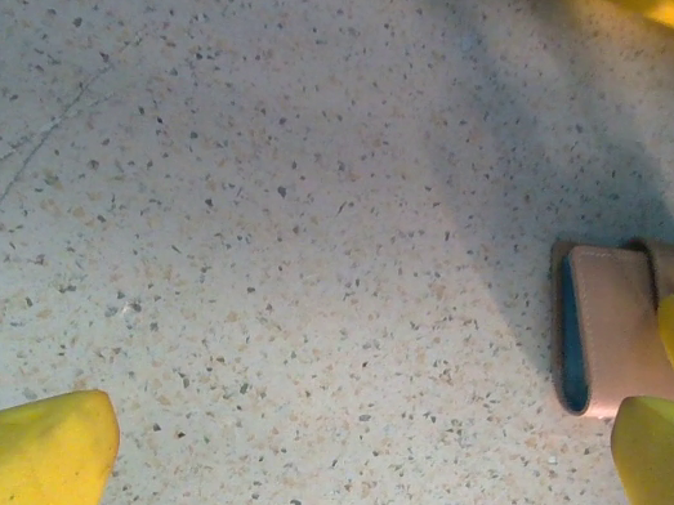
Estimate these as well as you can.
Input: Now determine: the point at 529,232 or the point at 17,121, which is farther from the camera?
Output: point at 529,232
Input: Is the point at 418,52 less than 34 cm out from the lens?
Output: yes
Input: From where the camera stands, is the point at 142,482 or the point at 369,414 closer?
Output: point at 142,482
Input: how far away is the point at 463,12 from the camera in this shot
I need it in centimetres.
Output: 23.4
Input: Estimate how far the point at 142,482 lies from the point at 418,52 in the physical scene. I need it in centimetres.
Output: 20.3
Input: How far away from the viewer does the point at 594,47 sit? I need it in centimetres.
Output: 25.6
